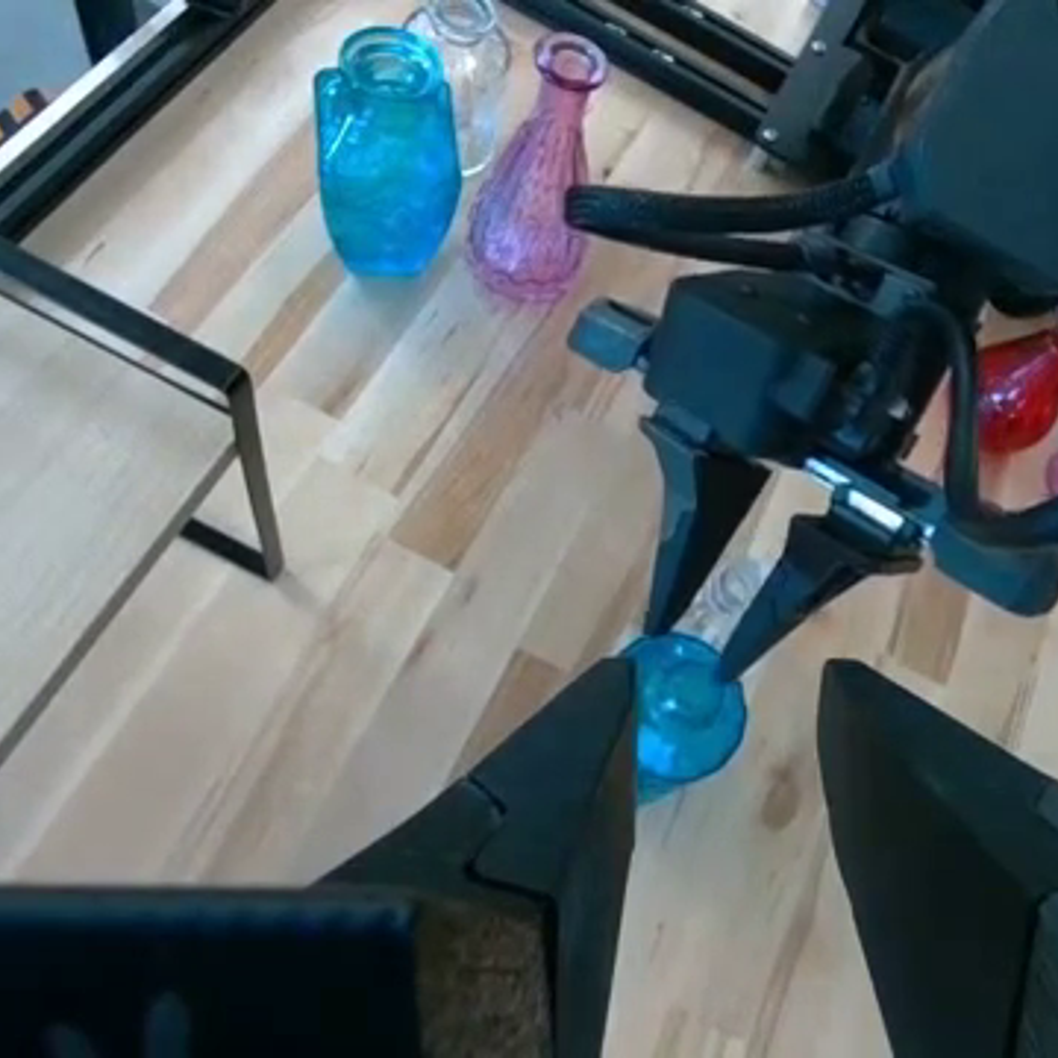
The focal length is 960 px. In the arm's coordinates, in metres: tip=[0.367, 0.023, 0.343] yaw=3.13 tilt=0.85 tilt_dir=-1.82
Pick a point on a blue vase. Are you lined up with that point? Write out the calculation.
Blue vase: pixel (386, 113)
Where the gripper would land if lowered vertically: (467, 932)
Gap right in the picture ≈ -0.081 m
Gap up in the picture ≈ 0.344 m
Picture right, in the arm's axes = (cos(yaw), sin(yaw)) = (cos(3.13), sin(3.13)) = (-1.000, 0.012)
Picture up, in the arm's axes = (-sin(yaw), cos(yaw)) = (-0.012, -1.000)
Move = gap right * picture right + gap up * picture up = -0.081 * (-1.000, 0.012) + 0.344 * (-0.012, -1.000) = (0.077, -0.345) m
Goal = tip + move = (0.367, 0.023) + (0.077, -0.345) = (0.444, -0.322) m
Distance to move = sqrt(0.077^2 + (-0.345)^2) = 0.353 m
Lined up (within 0.02 m)? 0.353 >= 0.02, so no
